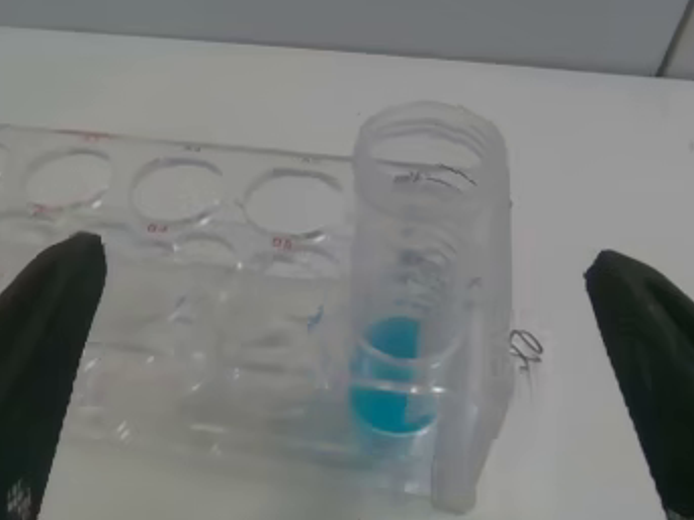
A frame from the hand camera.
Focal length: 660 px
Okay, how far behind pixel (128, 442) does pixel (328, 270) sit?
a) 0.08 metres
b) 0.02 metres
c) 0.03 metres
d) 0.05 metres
d)
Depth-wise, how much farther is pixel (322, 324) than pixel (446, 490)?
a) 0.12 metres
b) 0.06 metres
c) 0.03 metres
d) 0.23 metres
c)
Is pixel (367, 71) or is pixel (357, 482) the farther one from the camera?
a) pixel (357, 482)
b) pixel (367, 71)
b)
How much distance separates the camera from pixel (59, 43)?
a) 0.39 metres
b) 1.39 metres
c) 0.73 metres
a)
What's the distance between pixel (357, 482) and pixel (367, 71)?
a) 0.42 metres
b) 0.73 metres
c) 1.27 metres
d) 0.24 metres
d)
